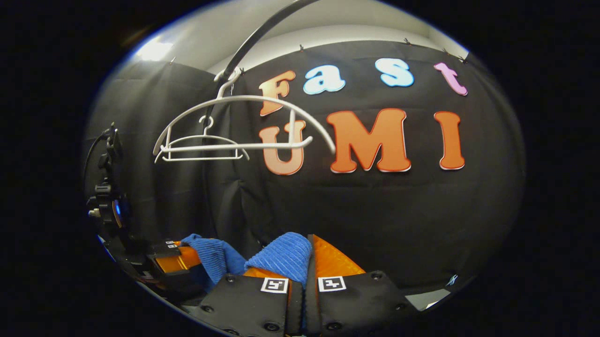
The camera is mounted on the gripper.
[request] Next, the distance between the point at (316, 228) and the blue cloth seen at (281, 255). Measure in cm.
[reply] about 77.8 cm
[request] Next, the distance between the point at (363, 166) and the point at (255, 180). Measure in cm.
[reply] about 71.1 cm
[request] Next, the distance between the point at (408, 122) and the point at (249, 230). Measure in cm.
[reply] about 133.0 cm
[request] Next, the distance between the point at (417, 113) and the point at (385, 104). Measure in cm.
[reply] about 17.9 cm
[request] Which is the more distant of the point at (385, 104) and the blue cloth seen at (281, 255)?
[reply] the point at (385, 104)
[request] Find the distance between the point at (408, 122) and the camera. Measure in cm.
[reply] about 54.7 cm
[request] What's the camera depth reading for the point at (249, 230)? Measure in cm.
[reply] about 106.1 cm
[request] how far away is the point at (363, 166) from the camera in this shot
Measure in cm.
[reply] about 67.1 cm
